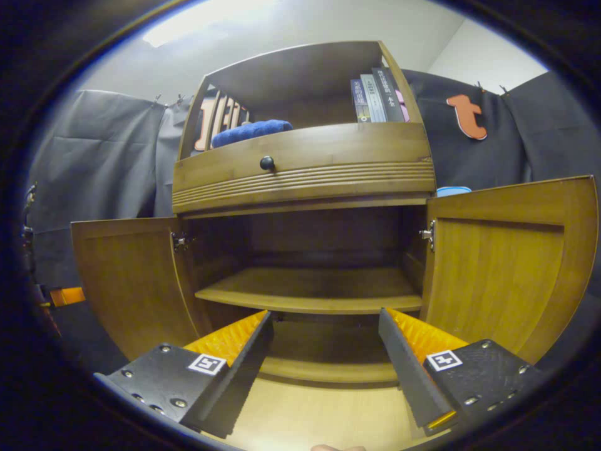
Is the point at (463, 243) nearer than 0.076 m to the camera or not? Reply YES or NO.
NO.
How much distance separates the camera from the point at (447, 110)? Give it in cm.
About 59.0 cm.
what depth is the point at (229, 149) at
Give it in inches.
About 14.2 in.
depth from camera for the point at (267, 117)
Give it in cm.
About 71.0 cm.
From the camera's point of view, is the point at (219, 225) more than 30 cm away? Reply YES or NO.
YES.
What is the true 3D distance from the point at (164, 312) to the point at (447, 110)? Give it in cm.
About 127.7 cm.
